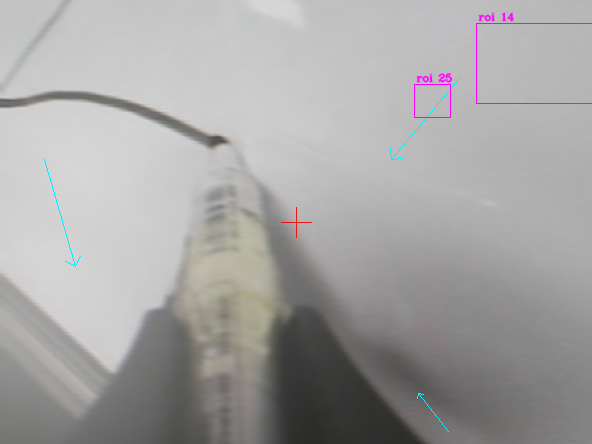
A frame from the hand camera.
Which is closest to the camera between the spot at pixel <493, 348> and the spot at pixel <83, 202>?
spot at pixel <493, 348>
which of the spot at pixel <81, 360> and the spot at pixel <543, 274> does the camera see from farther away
spot at pixel <81, 360>
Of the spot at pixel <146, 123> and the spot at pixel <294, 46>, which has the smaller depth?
spot at pixel <294, 46>
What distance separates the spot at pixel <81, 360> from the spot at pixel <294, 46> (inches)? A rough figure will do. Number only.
4
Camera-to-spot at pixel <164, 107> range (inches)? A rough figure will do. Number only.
7
